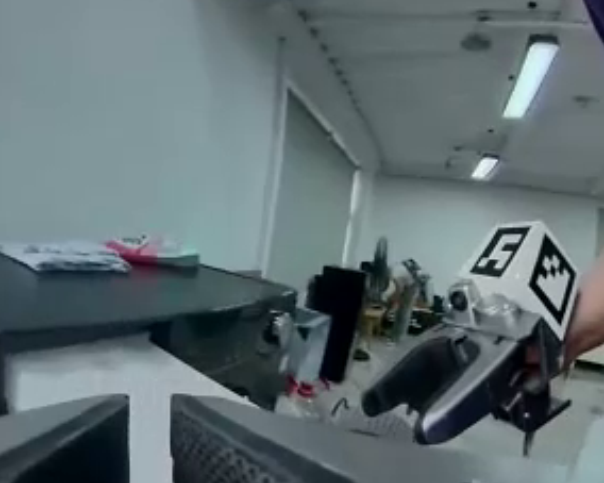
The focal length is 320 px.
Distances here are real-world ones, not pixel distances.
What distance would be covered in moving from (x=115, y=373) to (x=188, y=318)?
0.447 ft

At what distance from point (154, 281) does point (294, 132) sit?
268.1cm

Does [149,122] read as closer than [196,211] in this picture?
Yes

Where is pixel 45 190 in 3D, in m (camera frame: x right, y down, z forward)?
(-0.803, -0.173, 0.797)

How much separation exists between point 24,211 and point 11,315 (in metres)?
0.779

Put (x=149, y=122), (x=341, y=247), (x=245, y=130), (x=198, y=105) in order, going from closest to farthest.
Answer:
(x=149, y=122) < (x=198, y=105) < (x=245, y=130) < (x=341, y=247)

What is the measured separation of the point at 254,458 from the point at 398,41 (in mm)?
3391

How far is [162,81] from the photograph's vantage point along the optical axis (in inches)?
49.44

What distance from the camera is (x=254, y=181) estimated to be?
216.4 centimetres

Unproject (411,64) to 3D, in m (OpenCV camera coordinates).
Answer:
(1.170, -1.666, 3.136)

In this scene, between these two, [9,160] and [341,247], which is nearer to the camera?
[9,160]

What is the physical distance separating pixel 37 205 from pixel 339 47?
304.1cm

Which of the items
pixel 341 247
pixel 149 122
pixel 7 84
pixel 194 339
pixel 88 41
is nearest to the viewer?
pixel 194 339

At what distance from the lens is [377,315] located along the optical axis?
5.061 metres

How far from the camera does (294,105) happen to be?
2945 mm

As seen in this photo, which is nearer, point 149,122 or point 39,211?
point 39,211

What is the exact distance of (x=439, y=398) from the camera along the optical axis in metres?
0.250

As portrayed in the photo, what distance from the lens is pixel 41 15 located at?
0.673 meters

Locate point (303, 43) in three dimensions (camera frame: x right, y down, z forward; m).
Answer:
(0.121, -1.717, 2.694)

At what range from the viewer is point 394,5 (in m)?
2.341

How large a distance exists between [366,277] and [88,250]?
9.796 ft

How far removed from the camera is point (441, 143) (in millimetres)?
4853

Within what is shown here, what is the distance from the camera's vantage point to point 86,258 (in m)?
0.483
